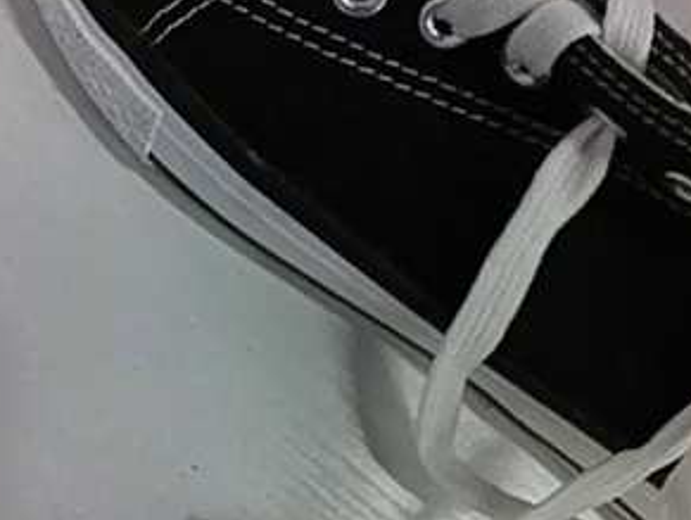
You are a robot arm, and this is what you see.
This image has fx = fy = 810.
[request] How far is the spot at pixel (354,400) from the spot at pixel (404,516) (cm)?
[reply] about 2.5 centimetres
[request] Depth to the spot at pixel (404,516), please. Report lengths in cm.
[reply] about 15.2 centimetres
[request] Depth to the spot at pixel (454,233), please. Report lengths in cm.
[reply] about 13.5 centimetres
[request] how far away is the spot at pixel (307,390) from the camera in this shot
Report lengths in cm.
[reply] about 15.4 centimetres
